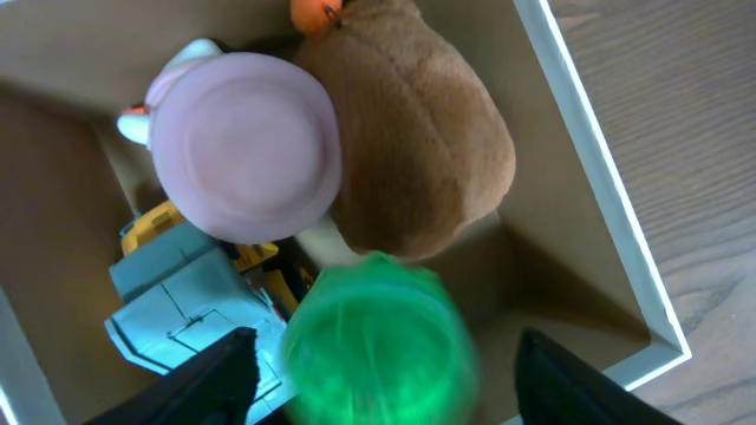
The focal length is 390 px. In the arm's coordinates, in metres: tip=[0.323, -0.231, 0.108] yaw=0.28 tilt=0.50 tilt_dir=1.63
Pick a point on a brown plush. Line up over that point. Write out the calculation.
Brown plush: at (427, 142)
Where the gripper would land: (353, 282)
Gap right in the image ≈ 0.020 m
Gap up in the image ≈ 0.060 m
Image right, in the arm's axes = (cos(yaw), sin(yaw)) = (cos(0.28), sin(0.28)) = (0.961, 0.276)
Image up, in the arm's axes = (-sin(yaw), cos(yaw)) = (-0.276, 0.961)
Move = gap right * image right + gap up * image up = 0.020 * (0.961, 0.276) + 0.060 * (-0.276, 0.961) = (0.003, 0.063) m
New position = tip + move = (0.323, -0.231) + (0.003, 0.063) = (0.326, -0.168) m
Distance to move = sqrt(0.003^2 + 0.063^2) = 0.063 m
Lined up before moving (within 0.02 m)? 0.063 >= 0.02, so no
